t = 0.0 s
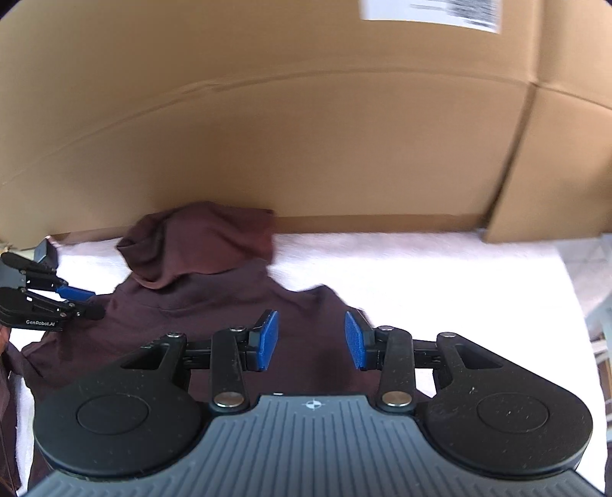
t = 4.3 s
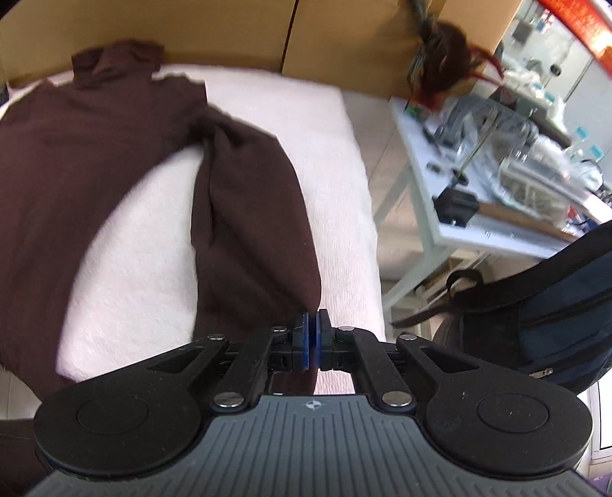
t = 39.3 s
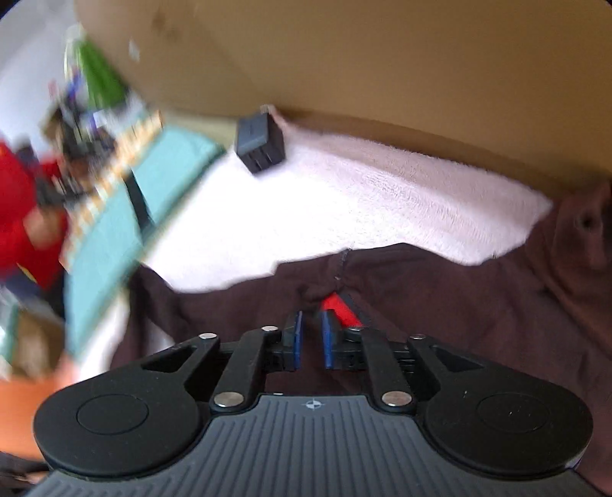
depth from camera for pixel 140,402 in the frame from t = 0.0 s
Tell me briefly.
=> 5.2 centimeters or so.
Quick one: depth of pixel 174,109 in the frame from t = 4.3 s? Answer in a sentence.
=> The camera is 26.2 centimeters from pixel 174,109 in the frame from t = 4.3 s.
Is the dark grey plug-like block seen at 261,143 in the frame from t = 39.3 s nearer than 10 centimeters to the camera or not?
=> No.
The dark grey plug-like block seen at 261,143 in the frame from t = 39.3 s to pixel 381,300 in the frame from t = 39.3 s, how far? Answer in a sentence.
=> It comes to 18.7 centimeters.
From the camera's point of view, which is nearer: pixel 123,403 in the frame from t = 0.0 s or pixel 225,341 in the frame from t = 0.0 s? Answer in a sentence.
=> Pixel 123,403 in the frame from t = 0.0 s is the nearer one.
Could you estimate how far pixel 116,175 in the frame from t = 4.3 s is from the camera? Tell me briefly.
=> Looks like 20.7 centimeters.
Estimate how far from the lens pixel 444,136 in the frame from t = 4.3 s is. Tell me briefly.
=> 36.7 centimeters from the camera.
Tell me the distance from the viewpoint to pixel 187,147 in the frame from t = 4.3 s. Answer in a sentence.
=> Its depth is about 25.9 centimeters.
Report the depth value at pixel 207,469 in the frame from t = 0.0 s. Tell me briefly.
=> About 3.9 centimeters from the camera.
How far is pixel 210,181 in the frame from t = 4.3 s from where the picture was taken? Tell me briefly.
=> Around 21.7 centimeters.
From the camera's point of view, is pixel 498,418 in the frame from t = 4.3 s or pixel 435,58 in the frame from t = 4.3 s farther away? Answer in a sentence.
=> Pixel 435,58 in the frame from t = 4.3 s is more distant.
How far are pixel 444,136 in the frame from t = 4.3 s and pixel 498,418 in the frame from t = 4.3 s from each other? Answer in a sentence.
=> It comes to 42.6 centimeters.
